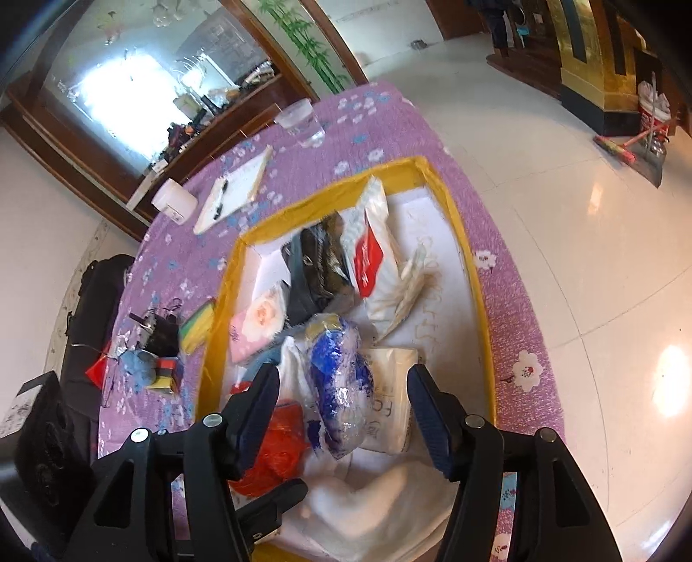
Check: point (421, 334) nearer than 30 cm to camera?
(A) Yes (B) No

A

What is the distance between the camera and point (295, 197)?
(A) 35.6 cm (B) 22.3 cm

A

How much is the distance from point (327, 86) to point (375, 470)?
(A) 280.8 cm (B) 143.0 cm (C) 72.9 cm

B

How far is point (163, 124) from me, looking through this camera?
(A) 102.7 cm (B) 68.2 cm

A

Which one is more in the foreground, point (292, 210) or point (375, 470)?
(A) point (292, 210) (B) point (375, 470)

B

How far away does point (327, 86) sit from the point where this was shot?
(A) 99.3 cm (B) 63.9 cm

A

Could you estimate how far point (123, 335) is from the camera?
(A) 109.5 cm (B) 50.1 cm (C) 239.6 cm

B

